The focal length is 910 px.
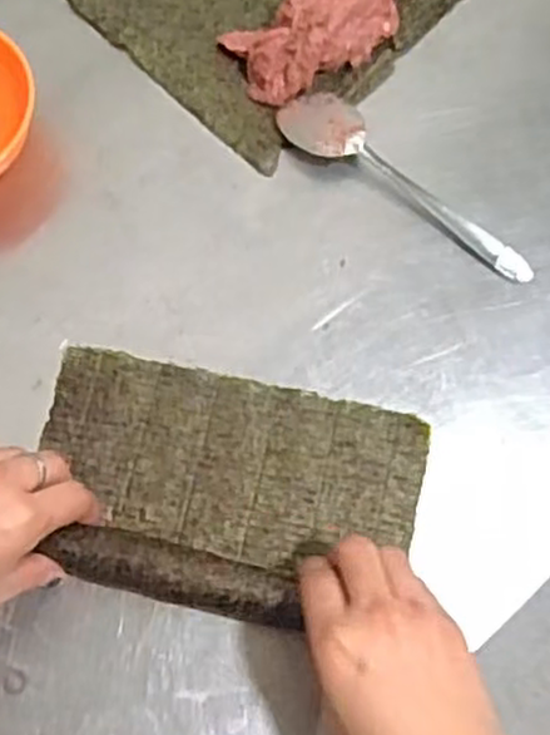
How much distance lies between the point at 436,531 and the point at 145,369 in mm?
175

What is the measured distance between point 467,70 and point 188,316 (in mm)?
230

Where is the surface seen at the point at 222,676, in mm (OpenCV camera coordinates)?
(-26, 152, 449)

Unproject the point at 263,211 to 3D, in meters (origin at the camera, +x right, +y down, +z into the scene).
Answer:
(-0.007, -0.090, 0.520)

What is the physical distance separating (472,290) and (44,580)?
0.276 metres

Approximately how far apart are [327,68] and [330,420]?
21.2 cm

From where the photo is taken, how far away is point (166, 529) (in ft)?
1.532

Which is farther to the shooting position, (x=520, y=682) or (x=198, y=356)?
(x=520, y=682)

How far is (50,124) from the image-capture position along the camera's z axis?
1.748ft

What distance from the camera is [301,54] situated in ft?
1.713

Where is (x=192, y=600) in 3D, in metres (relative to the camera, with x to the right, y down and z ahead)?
(-0.040, 0.111, 0.436)

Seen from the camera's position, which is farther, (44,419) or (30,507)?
(44,419)

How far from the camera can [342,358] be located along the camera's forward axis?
19.58 inches

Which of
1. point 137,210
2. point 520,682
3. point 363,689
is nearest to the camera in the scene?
point 363,689

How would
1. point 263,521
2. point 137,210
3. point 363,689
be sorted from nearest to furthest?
point 363,689 < point 263,521 < point 137,210

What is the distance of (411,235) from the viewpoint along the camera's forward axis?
519mm

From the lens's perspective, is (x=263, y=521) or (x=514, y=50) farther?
(x=514, y=50)

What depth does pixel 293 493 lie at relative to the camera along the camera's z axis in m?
0.474

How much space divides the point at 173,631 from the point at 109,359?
0.146 m

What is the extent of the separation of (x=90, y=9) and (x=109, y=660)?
0.378 m

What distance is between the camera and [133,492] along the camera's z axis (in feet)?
1.547

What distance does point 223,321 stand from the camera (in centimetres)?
50.1

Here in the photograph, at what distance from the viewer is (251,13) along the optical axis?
1.829 ft
